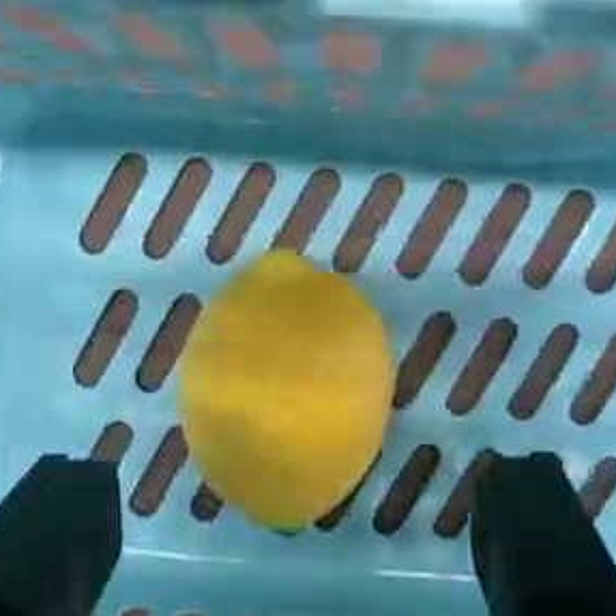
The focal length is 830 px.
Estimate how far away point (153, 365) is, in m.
0.291
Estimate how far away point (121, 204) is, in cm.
28.3
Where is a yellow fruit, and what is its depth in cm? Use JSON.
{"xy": [284, 387], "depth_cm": 23.5}
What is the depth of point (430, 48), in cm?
14.2
